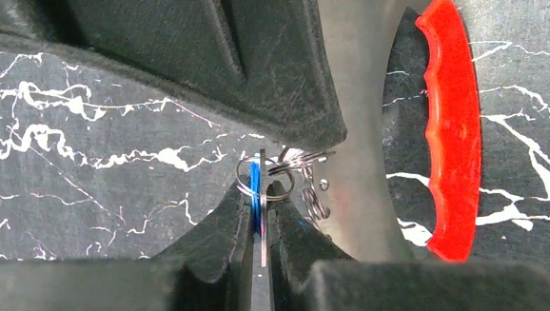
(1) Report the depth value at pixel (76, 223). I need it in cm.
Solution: ~35.2 centimetres
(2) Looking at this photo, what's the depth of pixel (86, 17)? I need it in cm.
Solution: ~8.7 centimetres
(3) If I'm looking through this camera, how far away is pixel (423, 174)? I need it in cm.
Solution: ~20.2 centimetres
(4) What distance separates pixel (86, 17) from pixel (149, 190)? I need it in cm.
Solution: ~22.6 centimetres
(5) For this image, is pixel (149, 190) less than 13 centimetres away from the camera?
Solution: no
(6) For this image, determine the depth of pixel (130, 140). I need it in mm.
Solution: ~303 millimetres
